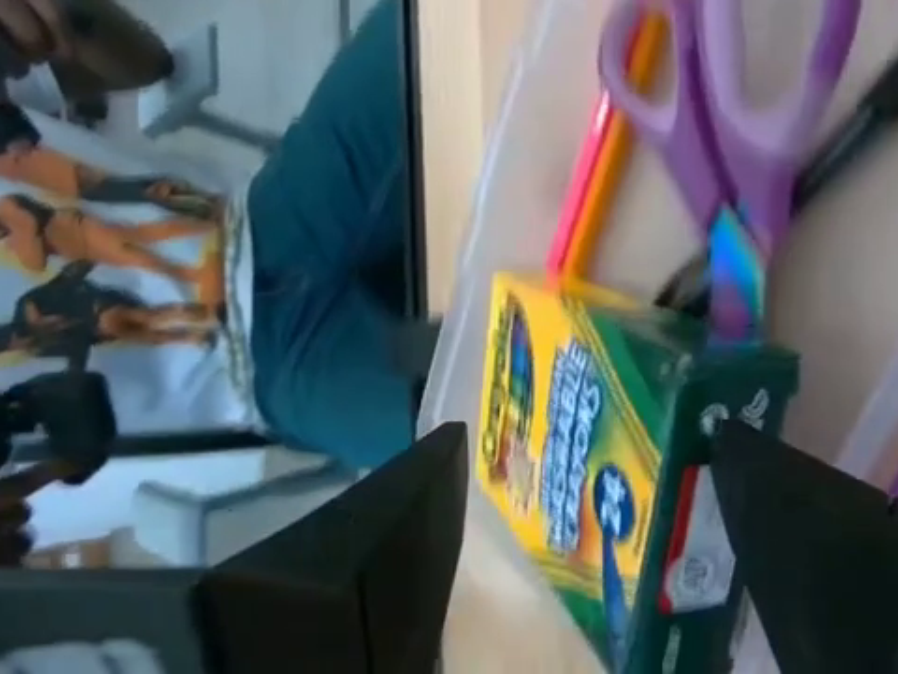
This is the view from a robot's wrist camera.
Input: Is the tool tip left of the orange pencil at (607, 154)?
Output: yes
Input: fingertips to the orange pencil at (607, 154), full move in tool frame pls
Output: right 0.014 m / up 0.043 m / forward 0.106 m
